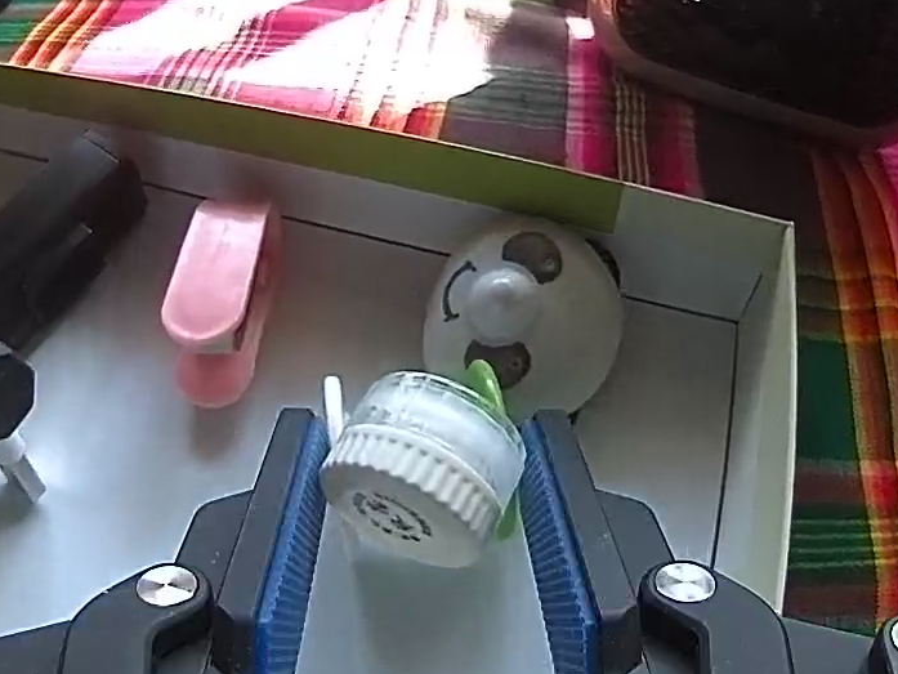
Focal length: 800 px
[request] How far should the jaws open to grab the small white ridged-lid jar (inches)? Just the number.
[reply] 1.0
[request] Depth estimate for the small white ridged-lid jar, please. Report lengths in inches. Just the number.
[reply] 4.0
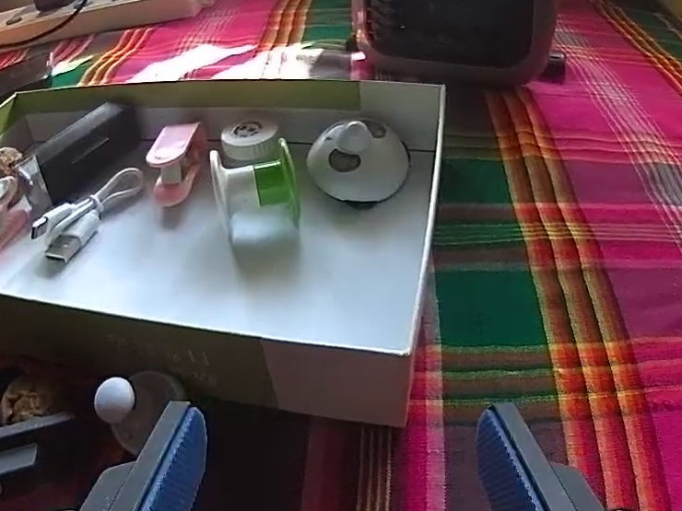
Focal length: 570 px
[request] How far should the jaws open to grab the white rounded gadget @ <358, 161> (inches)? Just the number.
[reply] 1.6
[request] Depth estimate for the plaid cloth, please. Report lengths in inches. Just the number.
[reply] 7.6
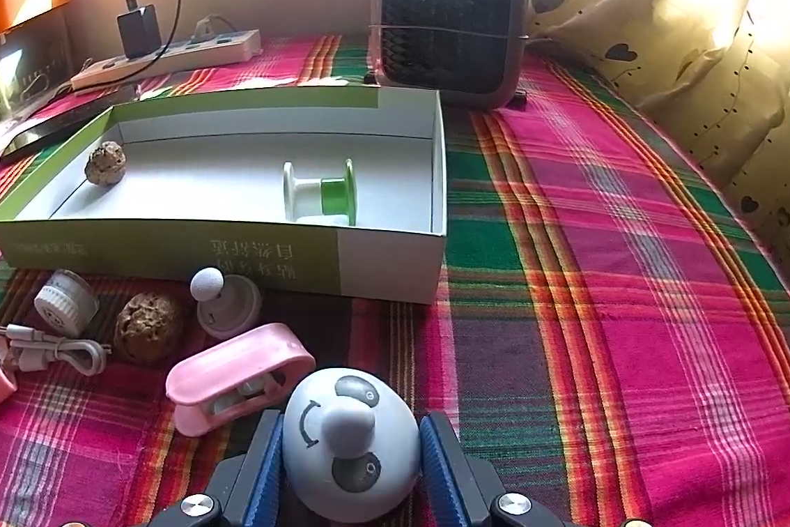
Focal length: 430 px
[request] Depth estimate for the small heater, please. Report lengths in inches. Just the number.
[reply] 9.2
